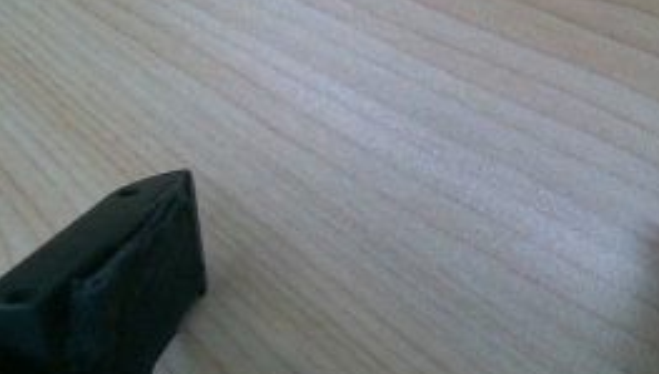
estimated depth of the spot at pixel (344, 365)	9.6 centimeters.
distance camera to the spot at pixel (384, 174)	10.9 centimeters.
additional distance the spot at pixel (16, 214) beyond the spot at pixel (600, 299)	2.1 centimeters.
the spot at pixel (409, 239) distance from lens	10.3 centimeters.
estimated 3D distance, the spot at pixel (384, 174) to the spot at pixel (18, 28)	9.3 centimeters.
